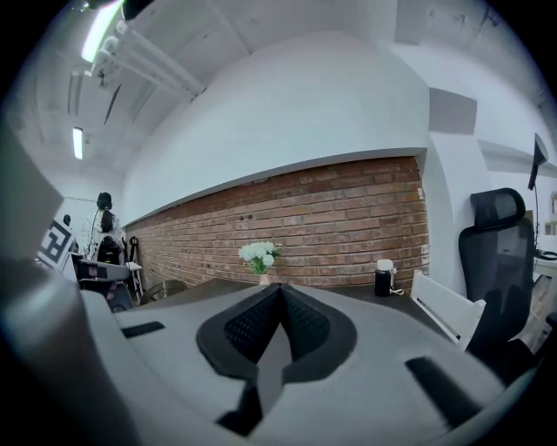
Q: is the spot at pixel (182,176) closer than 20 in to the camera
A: no
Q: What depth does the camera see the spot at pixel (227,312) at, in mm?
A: 61 mm
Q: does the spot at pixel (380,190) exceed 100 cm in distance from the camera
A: no
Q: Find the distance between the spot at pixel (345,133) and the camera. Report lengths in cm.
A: 53.8 cm
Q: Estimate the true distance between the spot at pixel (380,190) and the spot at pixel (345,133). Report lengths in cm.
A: 34.4 cm
